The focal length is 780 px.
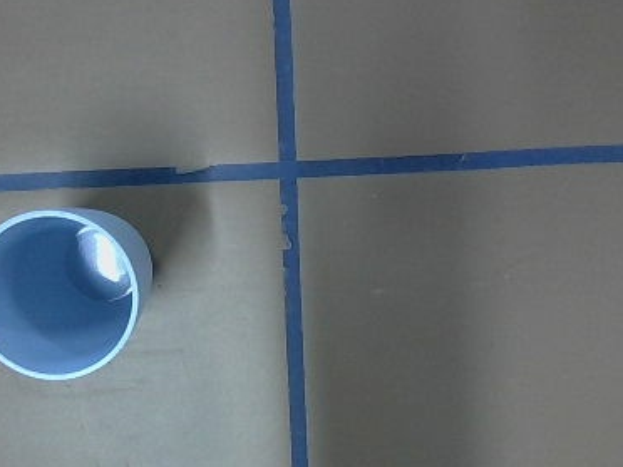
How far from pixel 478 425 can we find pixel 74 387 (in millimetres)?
247

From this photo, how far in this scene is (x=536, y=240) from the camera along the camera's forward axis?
0.461 m

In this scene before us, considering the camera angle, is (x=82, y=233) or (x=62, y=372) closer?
(x=62, y=372)

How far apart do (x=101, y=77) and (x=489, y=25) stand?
0.220 meters

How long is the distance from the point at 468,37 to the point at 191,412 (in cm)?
27.2

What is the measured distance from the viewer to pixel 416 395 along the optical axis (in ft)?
1.541

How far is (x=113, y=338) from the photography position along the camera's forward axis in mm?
403

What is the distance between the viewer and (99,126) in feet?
1.452

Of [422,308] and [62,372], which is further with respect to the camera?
[422,308]

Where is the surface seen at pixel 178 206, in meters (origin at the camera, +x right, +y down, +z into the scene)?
(-0.077, -0.016, 0.450)

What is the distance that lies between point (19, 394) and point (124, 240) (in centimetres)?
13.8

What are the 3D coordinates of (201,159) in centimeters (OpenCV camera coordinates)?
(-6.3, -4.2, 44.7)

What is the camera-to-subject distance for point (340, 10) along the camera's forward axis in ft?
1.445

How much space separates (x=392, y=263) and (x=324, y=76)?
0.378 feet

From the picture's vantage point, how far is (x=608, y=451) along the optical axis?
47.9 centimetres

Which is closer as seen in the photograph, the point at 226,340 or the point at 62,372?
the point at 62,372

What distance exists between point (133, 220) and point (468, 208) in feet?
0.640

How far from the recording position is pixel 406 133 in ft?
1.477

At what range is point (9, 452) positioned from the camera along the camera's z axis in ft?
1.522

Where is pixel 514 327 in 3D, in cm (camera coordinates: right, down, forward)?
(12.1, 5.6, 46.7)

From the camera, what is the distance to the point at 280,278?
45.8 centimetres
